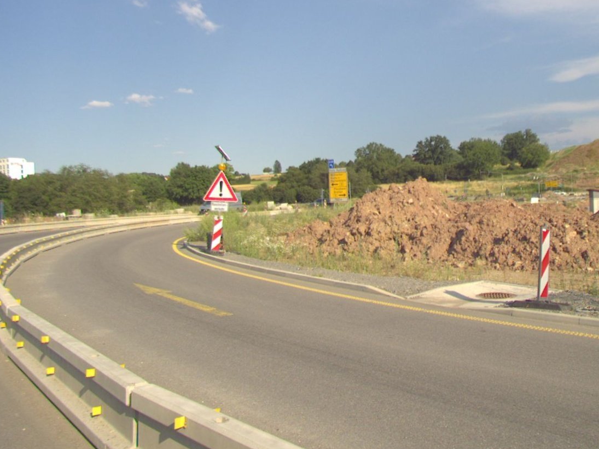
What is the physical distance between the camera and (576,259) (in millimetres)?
14002

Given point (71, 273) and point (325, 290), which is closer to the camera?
point (325, 290)

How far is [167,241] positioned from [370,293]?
816 inches

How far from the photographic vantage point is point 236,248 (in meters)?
22.0

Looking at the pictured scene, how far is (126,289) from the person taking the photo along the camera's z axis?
39.3 ft

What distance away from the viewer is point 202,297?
10.2 m

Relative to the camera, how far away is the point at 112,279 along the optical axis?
13.2 meters

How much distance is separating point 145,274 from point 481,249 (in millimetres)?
9426

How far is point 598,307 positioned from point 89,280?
428 inches

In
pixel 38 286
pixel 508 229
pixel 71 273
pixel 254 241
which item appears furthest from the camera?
pixel 254 241

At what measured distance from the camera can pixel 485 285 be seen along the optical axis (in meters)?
10.6

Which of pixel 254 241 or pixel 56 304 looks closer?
pixel 56 304

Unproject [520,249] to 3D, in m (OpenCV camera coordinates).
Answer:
(6.30, 0.70, 14.90)

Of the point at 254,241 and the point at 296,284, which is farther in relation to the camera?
the point at 254,241

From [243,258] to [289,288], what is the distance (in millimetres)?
7212

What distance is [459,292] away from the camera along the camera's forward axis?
9889mm

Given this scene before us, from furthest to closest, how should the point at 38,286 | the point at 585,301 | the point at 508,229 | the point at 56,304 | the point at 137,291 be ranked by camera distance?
the point at 508,229 → the point at 38,286 → the point at 137,291 → the point at 56,304 → the point at 585,301

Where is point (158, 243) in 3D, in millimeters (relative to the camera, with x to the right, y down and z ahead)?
(-6773, 860, 28089)

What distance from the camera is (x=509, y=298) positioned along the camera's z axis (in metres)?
9.21

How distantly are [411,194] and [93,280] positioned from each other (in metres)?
18.0

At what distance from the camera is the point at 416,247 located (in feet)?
59.4

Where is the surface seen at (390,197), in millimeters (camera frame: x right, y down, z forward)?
(4549, -1306, 26843)

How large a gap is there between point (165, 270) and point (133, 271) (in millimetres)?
797
